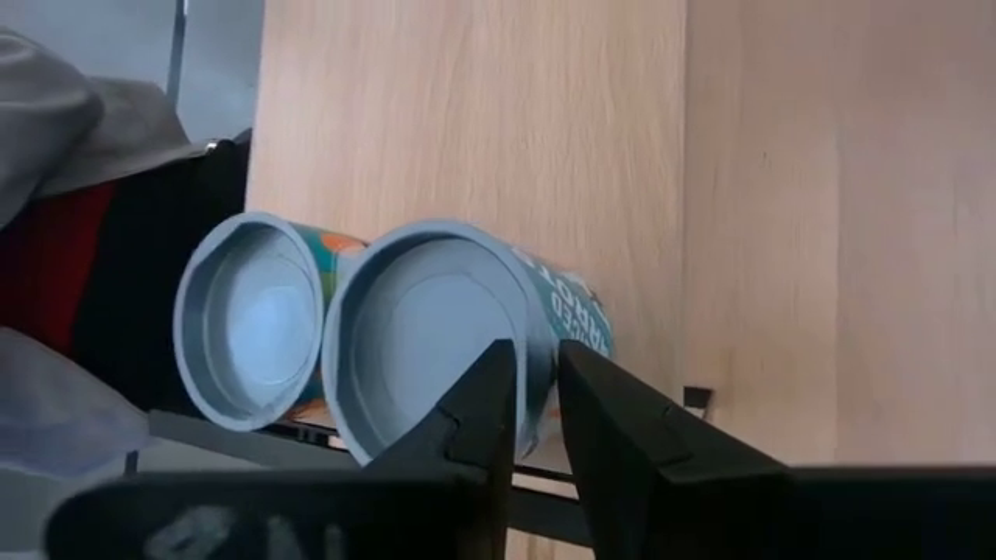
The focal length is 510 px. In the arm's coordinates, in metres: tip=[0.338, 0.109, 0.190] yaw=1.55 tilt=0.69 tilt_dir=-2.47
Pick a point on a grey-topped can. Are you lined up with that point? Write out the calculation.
Grey-topped can: at (420, 336)
Where the gripper would land if lowered vertically: (546, 367)
Gap right in the picture ≈ -0.026 m
Gap up in the picture ≈ 0.006 m
Picture right, in the arm's axes = (cos(yaw), sin(yaw)) = (cos(1.55), sin(1.55)) = (0.021, 1.000)
Picture up, in the arm's axes = (-sin(yaw), cos(yaw)) = (-1.000, 0.021)
Move = gap right × picture right + gap up × picture up = -0.026 × (0.021, 1.000) + 0.006 × (-1.000, 0.021) = (-0.007, -0.026) m
New position = tip + move = (0.338, 0.109) + (-0.007, -0.026) = (0.331, 0.083) m
Length of the move = √((-0.007)² + (-0.026)²) = 0.027 m
Lined up (within 0.02 m)? 0.027 ≥ 0.02, so no
